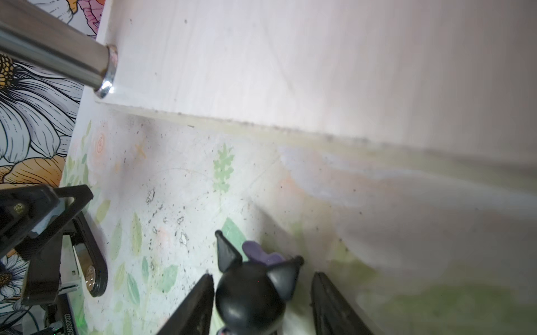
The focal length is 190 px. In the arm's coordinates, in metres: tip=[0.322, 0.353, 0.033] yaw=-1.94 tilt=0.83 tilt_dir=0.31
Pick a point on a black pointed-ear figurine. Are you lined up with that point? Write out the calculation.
Black pointed-ear figurine: pixel (249, 299)
Going straight down, the gripper lands at: (261, 284)
Gap right in the picture ≈ 0.001 m
Gap up in the picture ≈ -0.003 m
Picture right, in the arm's axes = (cos(yaw), sin(yaw)) = (cos(-1.94), sin(-1.94)) = (-0.361, -0.933)
Picture up, in the arm's axes = (-sin(yaw), cos(yaw)) = (0.933, -0.361)
Move = gap right × picture right + gap up × picture up = 0.001 × (-0.361, -0.933) + (-0.003) × (0.933, -0.361) = (-0.003, 0.000) m
Target = tip + move = (0.322, 0.353) + (-0.003, 0.000) = (0.319, 0.353) m
Distance to move = √((-0.003)² + 0.000²) = 0.003 m
Lined up (within 0.02 m)? 0.003 < 0.02, so yes
